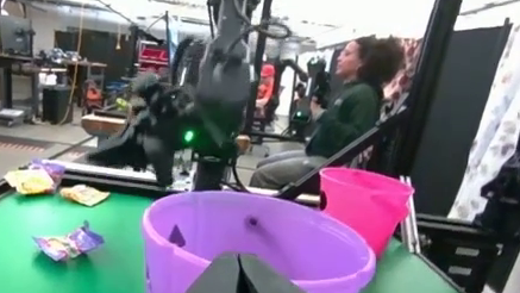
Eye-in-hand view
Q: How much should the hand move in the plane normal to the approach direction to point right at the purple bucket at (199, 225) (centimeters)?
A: 1.8 to the left, 9.3 down
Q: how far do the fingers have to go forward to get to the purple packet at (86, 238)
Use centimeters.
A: 36.3
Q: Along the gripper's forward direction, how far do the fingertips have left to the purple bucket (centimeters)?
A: 25.3
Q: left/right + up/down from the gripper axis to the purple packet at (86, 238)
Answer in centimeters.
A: 16.9 to the left, 15.9 down
